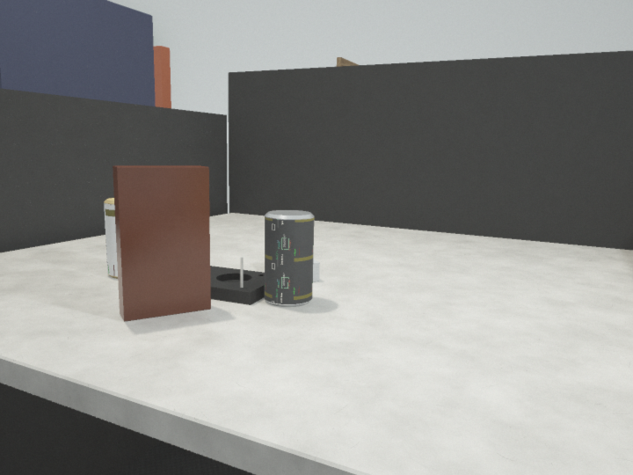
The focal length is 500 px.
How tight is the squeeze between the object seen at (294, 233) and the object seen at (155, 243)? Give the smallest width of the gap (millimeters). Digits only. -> 74
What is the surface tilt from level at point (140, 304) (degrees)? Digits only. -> 90
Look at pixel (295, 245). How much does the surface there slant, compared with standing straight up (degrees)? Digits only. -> 0
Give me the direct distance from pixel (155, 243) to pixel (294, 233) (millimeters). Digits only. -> 170
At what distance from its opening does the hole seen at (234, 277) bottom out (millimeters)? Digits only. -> 10
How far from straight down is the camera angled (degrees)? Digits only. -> 80
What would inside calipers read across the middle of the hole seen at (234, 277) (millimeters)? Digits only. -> 52
